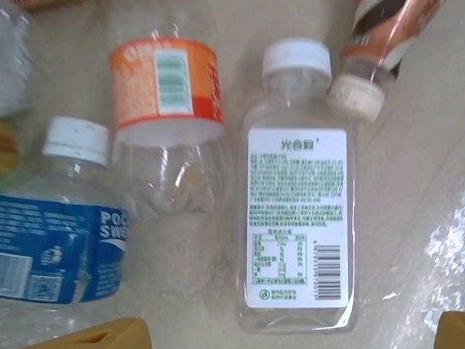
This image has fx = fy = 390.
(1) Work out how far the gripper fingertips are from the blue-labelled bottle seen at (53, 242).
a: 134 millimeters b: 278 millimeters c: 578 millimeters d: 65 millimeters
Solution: a
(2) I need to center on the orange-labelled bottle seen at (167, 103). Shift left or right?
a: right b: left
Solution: b
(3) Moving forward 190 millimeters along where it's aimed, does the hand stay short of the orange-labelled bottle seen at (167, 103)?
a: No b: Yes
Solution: a
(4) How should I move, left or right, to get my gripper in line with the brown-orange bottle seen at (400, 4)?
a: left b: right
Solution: b
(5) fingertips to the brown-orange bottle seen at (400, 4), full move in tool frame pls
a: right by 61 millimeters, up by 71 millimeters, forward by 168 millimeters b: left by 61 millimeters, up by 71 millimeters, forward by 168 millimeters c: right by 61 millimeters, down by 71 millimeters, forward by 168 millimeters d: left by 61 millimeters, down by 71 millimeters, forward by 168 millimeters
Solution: a
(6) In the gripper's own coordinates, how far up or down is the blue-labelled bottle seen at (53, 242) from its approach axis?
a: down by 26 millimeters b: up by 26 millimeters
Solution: a
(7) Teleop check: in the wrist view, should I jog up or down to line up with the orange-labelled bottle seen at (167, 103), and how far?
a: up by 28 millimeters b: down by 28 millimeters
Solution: a
